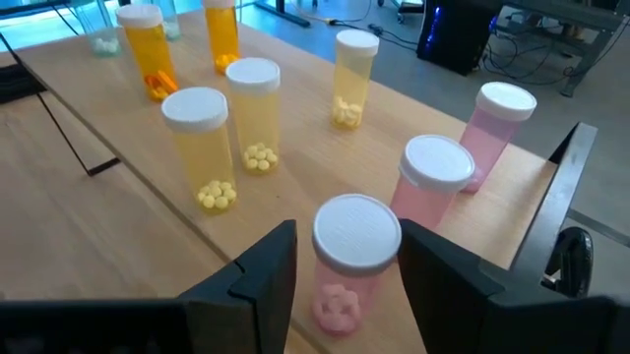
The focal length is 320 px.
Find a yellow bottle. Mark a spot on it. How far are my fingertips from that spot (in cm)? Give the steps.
Where the fingertips would meet: pixel (352, 231), depth ~ 10.9 cm
Yellow bottle: pixel (195, 106), depth ~ 13.4 cm
Forward = object depth - fingertip depth = 13.4 - 10.9 = 2.5 cm
Right of the fingertips ~ -6.4 cm
Down from the fingertips ~ -4.9 cm
Distance = sqrt(forward**2 + right**2 + down**2) = sqrt(2.5**2 + (-6.4)**2 + (-4.9)**2) = 8.4 cm
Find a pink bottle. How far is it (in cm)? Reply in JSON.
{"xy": [357, 234], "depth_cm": 9.3}
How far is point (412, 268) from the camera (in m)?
0.090
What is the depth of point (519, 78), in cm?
249.9
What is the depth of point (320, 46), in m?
2.714
